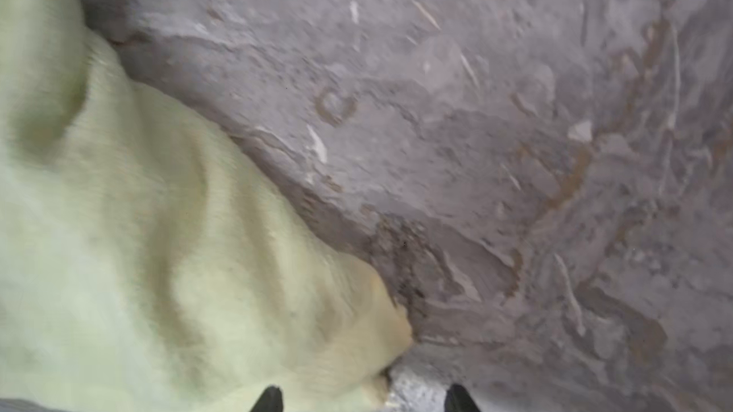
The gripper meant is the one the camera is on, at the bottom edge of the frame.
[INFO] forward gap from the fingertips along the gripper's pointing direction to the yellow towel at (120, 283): 2.5 centimeters
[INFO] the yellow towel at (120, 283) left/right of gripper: Left
